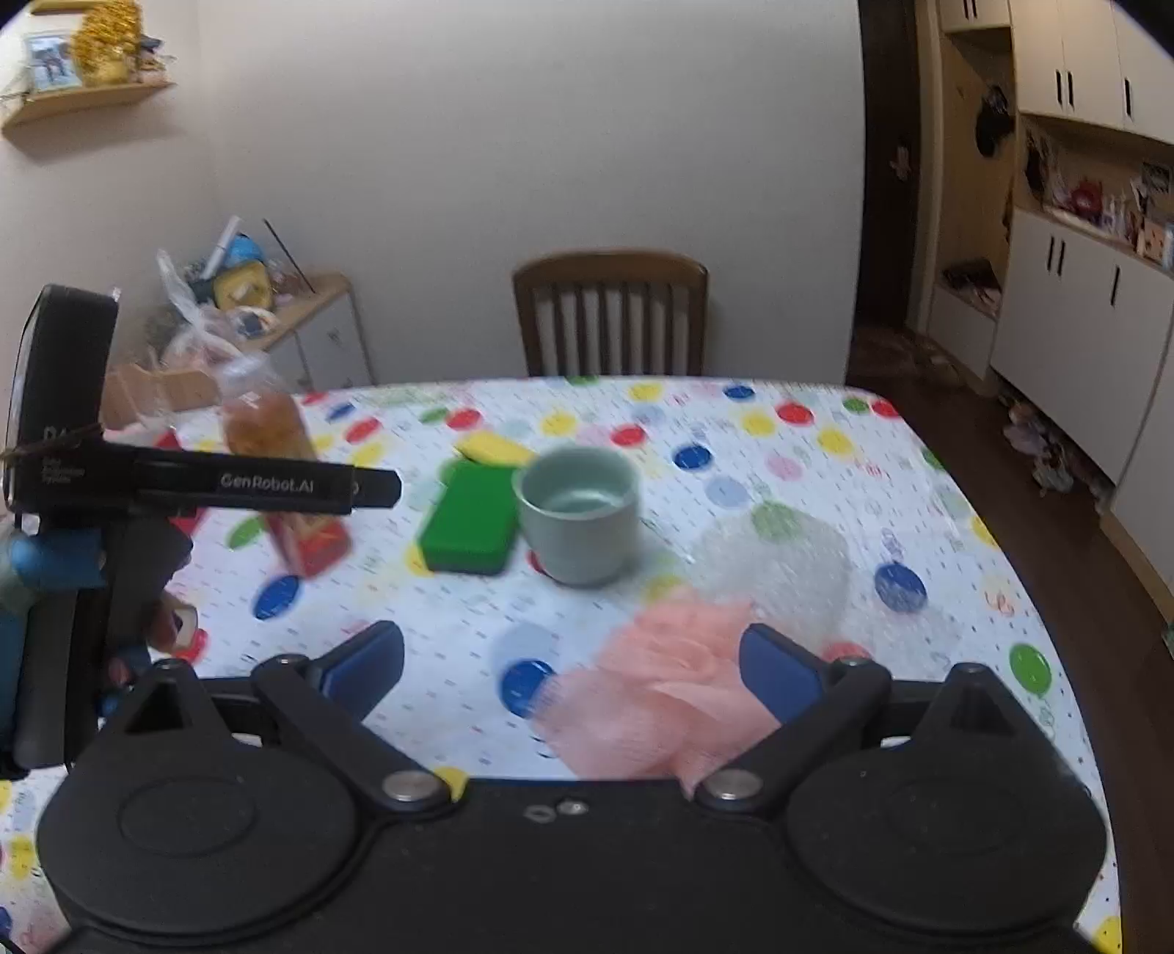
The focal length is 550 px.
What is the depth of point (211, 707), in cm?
6.5
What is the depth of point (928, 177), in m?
2.113
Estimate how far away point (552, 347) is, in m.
1.339
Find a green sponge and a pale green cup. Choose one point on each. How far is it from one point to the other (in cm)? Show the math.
Green sponge: at (470, 531), depth ≈ 41.8 cm
Pale green cup: at (577, 494), depth ≈ 43.1 cm
Offset across the image ≈ 8.7 cm
Depth offset = 43.1 - 41.8 = 1.3 cm
Distance = sqrt(offset across the image^2 + depth offset^2) = sqrt(8.7^2 + 1.3^2) = 8.8 cm
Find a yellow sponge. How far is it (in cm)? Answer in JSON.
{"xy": [491, 448], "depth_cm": 53.5}
